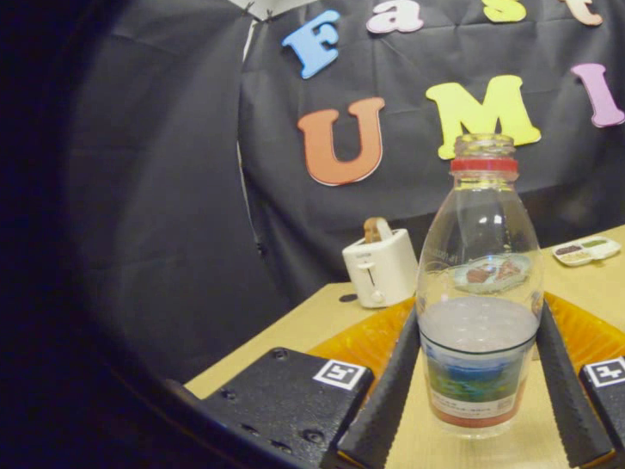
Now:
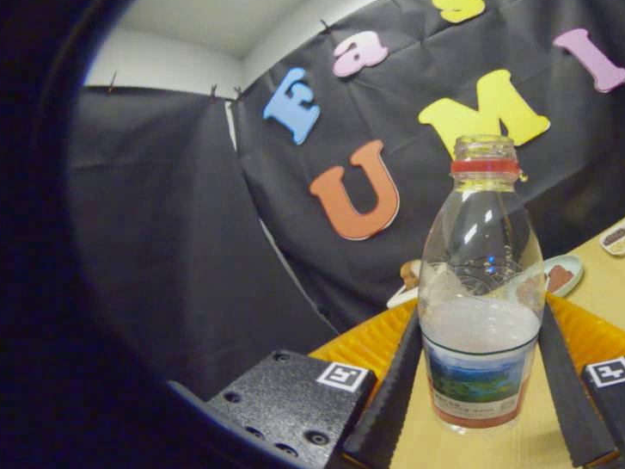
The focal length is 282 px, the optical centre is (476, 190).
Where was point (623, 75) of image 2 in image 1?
[620, 117]
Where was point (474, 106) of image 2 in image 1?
[479, 99]
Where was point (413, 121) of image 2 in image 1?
[420, 93]
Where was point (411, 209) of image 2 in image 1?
[388, 171]
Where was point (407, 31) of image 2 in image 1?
[447, 13]
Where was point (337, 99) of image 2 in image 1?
[358, 50]
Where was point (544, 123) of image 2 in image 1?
[536, 135]
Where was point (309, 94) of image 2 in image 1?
[334, 37]
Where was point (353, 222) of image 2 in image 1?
[329, 166]
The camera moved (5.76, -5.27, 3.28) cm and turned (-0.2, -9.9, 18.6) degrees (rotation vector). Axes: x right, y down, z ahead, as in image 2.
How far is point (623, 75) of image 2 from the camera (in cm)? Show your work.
Match in image 1: (620, 117)
Lens distortion: too large to triangulate
Depth by eye ~ 80.0 cm
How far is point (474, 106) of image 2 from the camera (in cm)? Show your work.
Match in image 1: (479, 99)
Lens distortion: too large to triangulate
Depth by eye ~ 85.3 cm
